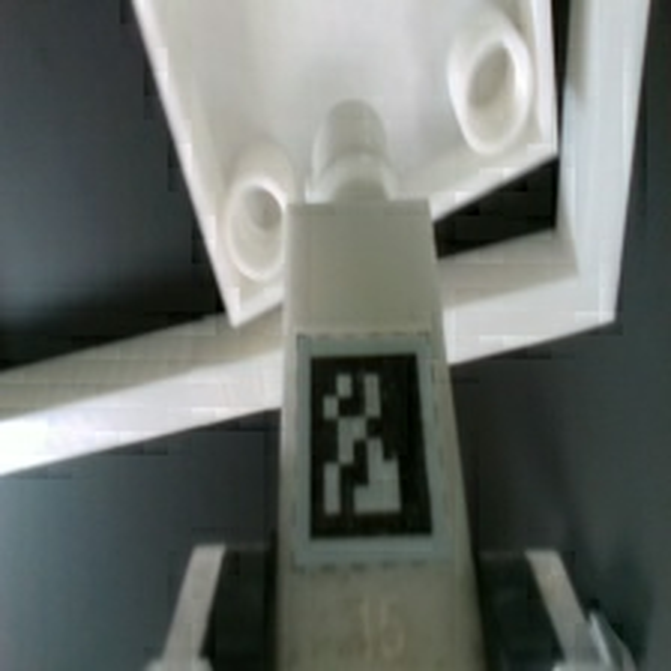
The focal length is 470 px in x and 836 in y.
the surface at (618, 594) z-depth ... 14.3 inches
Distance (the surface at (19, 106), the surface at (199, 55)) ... 3.7 inches
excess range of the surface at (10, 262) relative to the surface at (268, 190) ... 1.5 inches
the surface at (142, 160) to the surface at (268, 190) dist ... 2.9 inches
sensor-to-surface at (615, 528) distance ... 13.4 inches
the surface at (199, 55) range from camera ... 9.0 inches
